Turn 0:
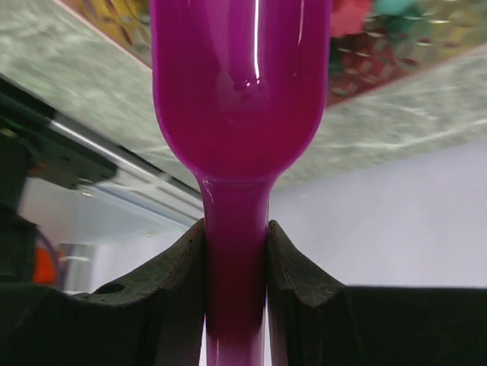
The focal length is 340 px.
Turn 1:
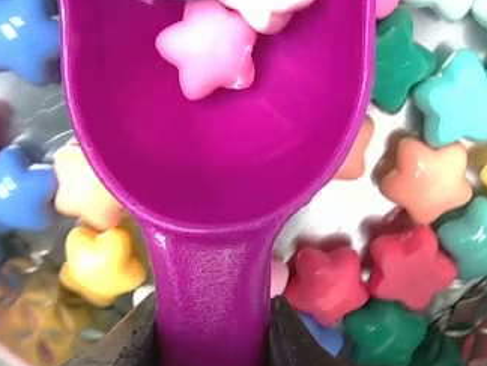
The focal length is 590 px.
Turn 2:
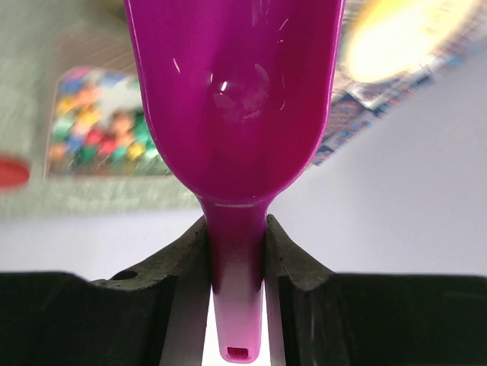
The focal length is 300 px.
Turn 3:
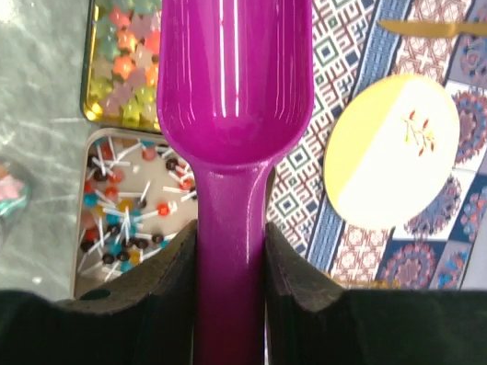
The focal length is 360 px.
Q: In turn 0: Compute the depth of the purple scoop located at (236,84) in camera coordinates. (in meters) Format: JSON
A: {"result_m": 0.098}
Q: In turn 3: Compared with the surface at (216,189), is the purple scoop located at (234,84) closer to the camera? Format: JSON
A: {"result": false}
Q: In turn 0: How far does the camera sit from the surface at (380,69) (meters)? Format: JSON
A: {"result_m": 0.171}
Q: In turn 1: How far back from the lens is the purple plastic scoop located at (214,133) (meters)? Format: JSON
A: {"result_m": 0.120}
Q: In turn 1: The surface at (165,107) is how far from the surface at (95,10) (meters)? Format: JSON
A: {"result_m": 0.023}
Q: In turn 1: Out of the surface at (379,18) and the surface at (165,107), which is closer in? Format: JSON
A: {"result": "surface at (165,107)"}
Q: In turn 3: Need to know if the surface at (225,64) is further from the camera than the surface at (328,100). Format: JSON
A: {"result": false}
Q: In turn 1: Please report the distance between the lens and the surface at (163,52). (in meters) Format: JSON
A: {"result_m": 0.124}
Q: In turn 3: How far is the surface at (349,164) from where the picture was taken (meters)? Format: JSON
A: {"result_m": 0.454}
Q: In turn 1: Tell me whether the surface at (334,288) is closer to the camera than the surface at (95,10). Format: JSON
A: {"result": false}
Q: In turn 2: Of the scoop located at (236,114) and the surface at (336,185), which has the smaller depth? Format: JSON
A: {"result": "scoop located at (236,114)"}
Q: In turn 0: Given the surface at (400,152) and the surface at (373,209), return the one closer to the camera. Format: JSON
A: {"result": "surface at (400,152)"}
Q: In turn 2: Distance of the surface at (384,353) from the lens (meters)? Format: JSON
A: {"result_m": 0.029}
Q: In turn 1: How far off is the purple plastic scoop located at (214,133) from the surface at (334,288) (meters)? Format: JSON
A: {"result_m": 0.064}
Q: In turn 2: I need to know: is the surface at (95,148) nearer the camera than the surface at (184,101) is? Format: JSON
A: {"result": false}
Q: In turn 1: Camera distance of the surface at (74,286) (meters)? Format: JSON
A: {"result_m": 0.160}
